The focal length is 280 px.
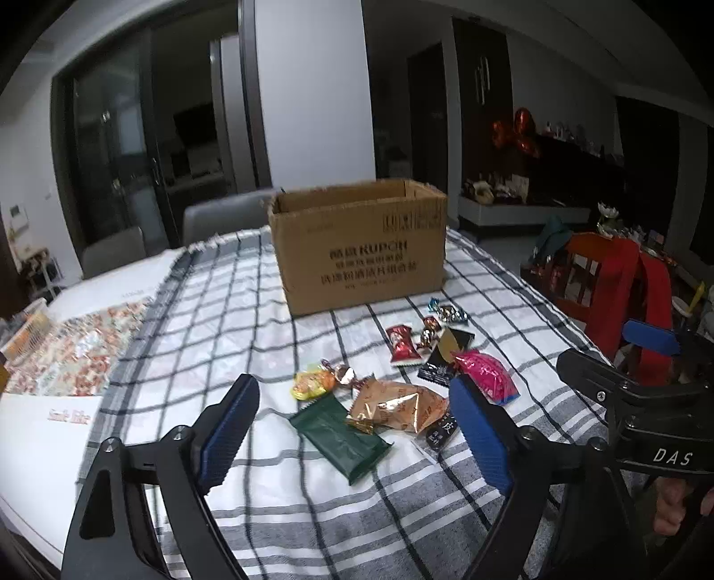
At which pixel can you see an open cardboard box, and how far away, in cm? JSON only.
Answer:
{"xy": [360, 250], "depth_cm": 34.4}

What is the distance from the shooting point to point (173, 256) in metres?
0.68

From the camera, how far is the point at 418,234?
34.7cm

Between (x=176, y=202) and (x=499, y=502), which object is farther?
(x=176, y=202)

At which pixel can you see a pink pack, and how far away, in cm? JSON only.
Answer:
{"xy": [488, 372], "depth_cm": 23.4}

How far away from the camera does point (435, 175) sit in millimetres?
2830

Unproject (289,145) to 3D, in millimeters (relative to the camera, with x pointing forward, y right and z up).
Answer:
(1267, -345, 845)

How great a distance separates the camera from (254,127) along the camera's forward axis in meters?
1.17

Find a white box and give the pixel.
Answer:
[44,441]

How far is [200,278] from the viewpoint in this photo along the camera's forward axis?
0.53 m

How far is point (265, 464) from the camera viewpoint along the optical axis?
206mm

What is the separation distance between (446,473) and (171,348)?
1.290 ft

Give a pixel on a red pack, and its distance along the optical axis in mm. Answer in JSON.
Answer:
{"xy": [400, 343], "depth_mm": 302}

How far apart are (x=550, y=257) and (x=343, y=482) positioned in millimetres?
615

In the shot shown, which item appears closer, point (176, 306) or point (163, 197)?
point (176, 306)

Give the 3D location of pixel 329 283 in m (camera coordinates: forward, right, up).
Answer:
(0.362, -0.033, 0.027)

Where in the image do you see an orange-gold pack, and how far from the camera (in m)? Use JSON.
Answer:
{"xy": [397, 403], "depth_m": 0.218}

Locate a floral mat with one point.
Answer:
(75, 353)

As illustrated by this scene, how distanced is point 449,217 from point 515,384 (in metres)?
2.84

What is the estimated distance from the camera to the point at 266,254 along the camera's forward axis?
1.934 feet

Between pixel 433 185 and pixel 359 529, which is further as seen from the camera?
pixel 433 185

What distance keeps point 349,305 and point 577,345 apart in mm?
336

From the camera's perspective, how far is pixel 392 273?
1.225ft
